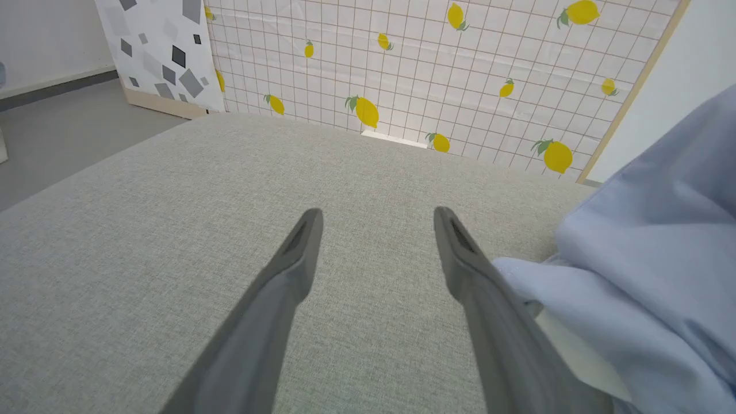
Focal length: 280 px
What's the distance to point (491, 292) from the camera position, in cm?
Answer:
~7.1 cm
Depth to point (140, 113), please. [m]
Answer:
~1.186 m
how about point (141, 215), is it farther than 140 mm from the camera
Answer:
yes
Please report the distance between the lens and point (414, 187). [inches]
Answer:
~11.9 in
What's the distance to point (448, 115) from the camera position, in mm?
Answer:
~848 mm
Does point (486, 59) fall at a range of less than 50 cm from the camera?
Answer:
no
